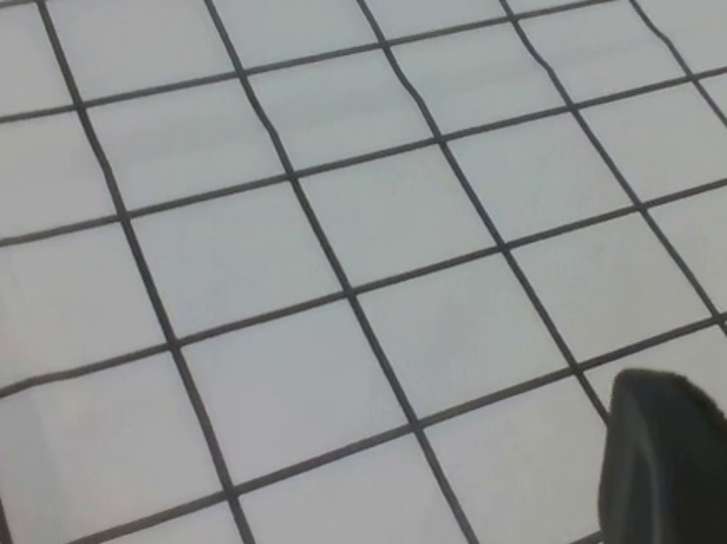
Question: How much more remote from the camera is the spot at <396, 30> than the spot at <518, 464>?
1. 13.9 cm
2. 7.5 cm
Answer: 2

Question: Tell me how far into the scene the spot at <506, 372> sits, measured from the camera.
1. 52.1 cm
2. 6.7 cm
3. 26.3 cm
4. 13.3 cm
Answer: 3

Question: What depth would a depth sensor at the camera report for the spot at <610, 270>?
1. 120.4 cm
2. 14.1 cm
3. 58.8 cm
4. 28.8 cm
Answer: 4

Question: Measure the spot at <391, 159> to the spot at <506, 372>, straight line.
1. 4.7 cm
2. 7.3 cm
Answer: 2

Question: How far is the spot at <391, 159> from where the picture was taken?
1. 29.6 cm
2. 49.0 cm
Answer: 1

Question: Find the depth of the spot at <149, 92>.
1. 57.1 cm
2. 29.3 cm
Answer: 2

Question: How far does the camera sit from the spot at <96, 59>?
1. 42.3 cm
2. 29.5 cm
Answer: 2

